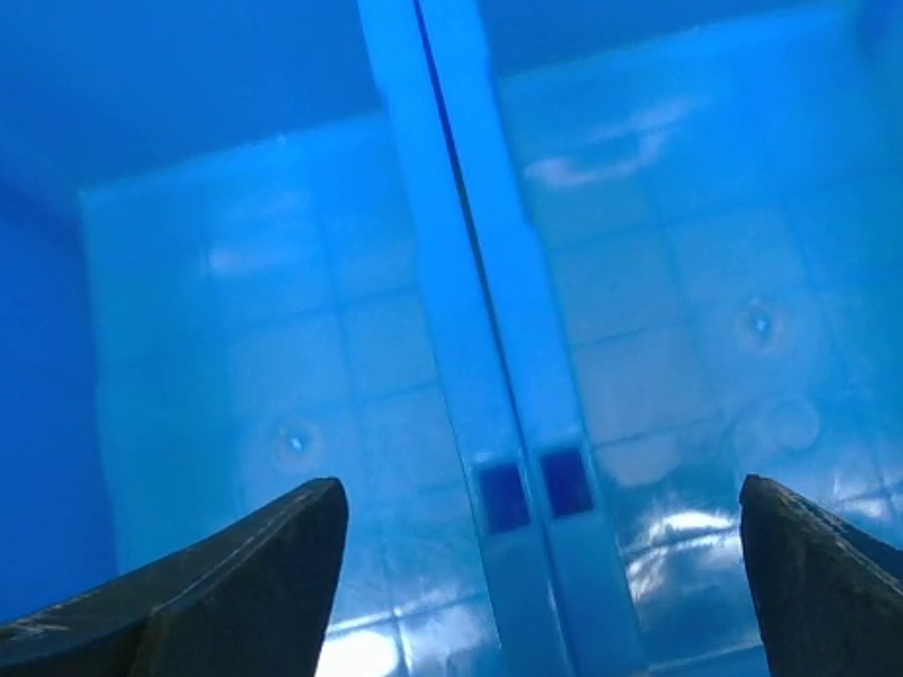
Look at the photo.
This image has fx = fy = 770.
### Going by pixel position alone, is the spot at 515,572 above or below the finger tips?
below

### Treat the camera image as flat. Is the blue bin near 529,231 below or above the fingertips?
above

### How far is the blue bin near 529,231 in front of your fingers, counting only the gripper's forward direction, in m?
0.030

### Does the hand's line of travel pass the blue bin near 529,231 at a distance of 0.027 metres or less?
no

